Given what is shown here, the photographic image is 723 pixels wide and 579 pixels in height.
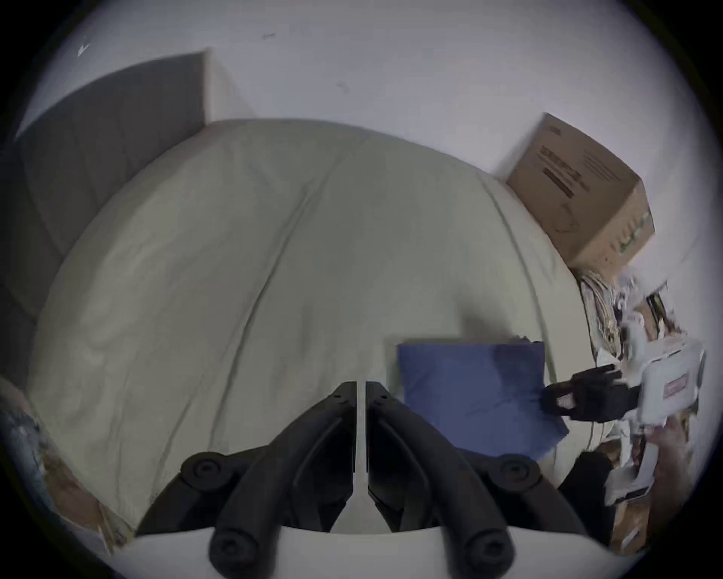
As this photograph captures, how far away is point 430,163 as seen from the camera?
629 mm

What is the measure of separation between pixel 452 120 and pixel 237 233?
960 mm

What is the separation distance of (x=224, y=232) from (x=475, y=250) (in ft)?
1.447

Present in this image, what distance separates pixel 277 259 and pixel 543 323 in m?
0.496

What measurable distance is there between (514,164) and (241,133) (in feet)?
4.101

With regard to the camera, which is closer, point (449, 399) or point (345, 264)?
point (449, 399)

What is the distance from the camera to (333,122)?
0.706m

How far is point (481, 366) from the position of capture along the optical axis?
0.233 meters

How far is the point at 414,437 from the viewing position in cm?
6.0

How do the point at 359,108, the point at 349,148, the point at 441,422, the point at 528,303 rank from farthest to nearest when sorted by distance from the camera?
the point at 359,108, the point at 349,148, the point at 528,303, the point at 441,422

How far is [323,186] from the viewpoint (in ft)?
1.239

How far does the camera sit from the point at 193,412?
138mm

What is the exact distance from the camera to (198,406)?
14.3 centimetres

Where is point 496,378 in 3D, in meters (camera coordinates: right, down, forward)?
(0.175, 0.114, 0.228)

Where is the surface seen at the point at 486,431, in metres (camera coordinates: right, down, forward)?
(0.148, 0.166, 0.189)

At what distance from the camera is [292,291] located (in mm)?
238

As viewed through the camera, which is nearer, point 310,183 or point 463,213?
point 310,183

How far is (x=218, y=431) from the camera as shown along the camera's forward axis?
0.451ft

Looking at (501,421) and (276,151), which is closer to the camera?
(501,421)

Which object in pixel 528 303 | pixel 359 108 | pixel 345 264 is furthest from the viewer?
pixel 359 108

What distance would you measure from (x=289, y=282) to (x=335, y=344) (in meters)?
0.092

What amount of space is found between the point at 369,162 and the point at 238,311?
0.486 metres

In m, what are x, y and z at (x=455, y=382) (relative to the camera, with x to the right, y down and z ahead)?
(0.107, 0.105, 0.215)
